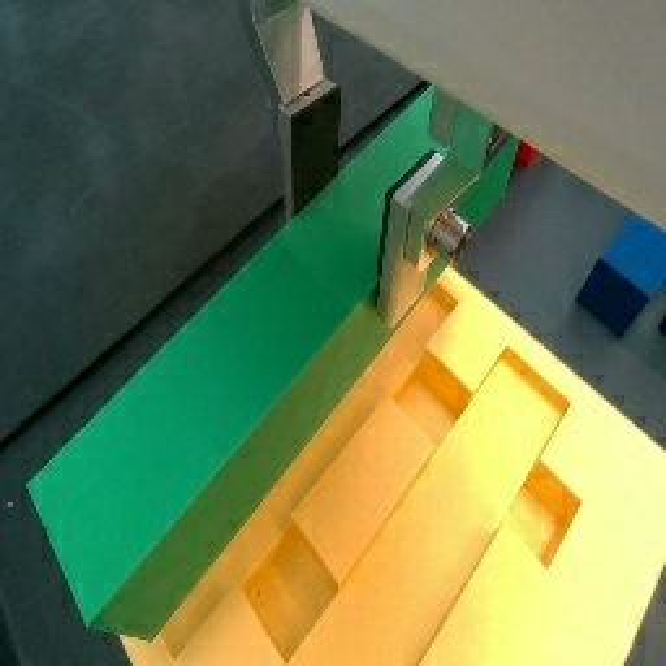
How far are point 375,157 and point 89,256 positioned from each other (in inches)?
9.00

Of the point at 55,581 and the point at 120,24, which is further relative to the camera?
the point at 120,24

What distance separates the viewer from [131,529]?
100mm

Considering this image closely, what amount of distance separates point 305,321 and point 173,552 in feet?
0.197

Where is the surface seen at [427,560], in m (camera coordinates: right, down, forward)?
(0.049, 0.080, 0.193)

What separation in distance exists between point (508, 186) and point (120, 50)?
326 millimetres

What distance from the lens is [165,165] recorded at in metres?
0.308

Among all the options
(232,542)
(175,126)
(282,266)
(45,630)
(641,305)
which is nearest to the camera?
(282,266)

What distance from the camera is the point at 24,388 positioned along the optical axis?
0.272 m

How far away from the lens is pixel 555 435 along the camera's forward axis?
20.8 cm

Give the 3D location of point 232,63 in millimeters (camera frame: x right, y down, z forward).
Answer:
(-75, -166, 329)

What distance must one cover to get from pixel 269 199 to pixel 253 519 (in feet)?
0.715

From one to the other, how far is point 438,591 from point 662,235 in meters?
0.255

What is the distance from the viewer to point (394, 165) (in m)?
0.152

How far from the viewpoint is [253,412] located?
0.370 ft

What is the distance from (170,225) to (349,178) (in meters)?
0.209

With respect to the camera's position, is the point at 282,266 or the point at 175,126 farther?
the point at 175,126

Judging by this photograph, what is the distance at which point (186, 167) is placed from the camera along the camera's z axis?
0.316 m

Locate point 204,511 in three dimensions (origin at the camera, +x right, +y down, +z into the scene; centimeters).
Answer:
(-3.2, 3.5, 10.9)

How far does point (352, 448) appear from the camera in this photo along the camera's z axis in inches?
8.22

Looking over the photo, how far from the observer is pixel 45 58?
0.266 m

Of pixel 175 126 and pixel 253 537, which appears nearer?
pixel 253 537

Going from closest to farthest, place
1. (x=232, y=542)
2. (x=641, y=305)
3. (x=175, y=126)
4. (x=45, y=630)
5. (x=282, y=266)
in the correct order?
(x=282, y=266) → (x=232, y=542) → (x=45, y=630) → (x=641, y=305) → (x=175, y=126)
